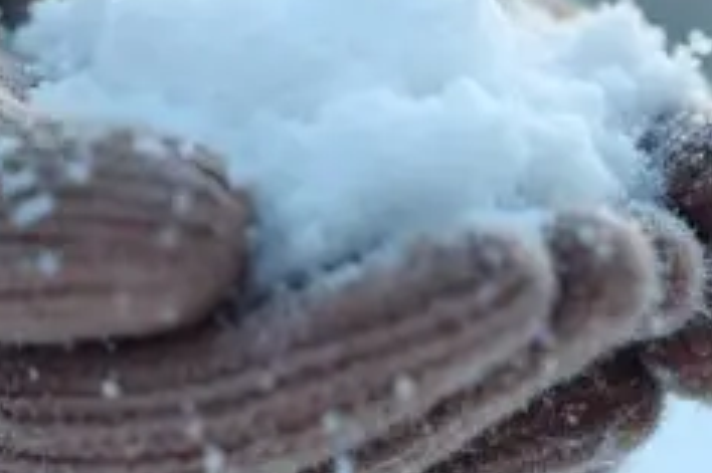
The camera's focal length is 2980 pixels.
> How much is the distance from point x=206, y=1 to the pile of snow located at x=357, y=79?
1.2 in.
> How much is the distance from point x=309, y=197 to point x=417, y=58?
1.7 in.
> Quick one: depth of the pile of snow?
19.3 in.
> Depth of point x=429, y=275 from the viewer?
17.3 in.
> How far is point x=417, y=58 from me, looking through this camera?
19.5 in.
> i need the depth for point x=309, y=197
18.1 in.
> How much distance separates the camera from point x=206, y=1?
19.7 in.
